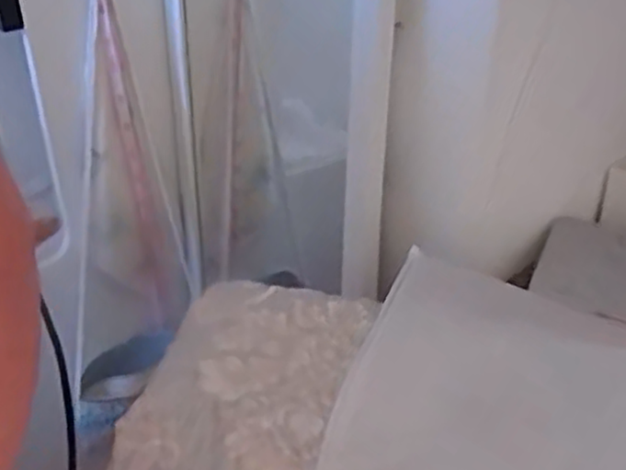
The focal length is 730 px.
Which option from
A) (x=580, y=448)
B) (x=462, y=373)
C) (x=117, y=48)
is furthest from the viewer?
(x=117, y=48)

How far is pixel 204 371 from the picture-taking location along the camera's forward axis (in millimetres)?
455

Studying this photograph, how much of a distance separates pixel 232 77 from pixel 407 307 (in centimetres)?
45.5

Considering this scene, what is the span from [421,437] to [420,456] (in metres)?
0.015

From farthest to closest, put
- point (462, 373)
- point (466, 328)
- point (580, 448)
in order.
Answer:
point (466, 328) > point (462, 373) > point (580, 448)

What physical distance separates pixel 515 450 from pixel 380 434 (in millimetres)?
74

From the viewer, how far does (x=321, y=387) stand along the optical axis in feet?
1.479

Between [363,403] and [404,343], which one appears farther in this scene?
[404,343]

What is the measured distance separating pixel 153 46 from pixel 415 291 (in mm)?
436

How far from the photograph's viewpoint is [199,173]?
2.952 feet

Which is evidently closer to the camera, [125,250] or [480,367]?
[480,367]

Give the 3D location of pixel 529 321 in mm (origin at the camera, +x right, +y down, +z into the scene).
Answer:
(153, 61, 520)

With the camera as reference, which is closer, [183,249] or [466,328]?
[466,328]

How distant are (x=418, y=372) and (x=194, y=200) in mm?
516

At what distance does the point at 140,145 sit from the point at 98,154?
50 millimetres

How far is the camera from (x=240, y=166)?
936mm

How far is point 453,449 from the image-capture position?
1.322 feet

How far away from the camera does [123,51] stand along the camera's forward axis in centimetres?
78.1

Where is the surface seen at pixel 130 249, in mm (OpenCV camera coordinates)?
(-222, 18, 888)

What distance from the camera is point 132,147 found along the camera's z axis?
0.835 metres

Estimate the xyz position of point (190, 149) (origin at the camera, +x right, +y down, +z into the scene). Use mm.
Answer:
(-148, -104, 880)

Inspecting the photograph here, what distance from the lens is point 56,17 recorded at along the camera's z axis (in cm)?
73.9

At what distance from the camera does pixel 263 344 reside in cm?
48.1
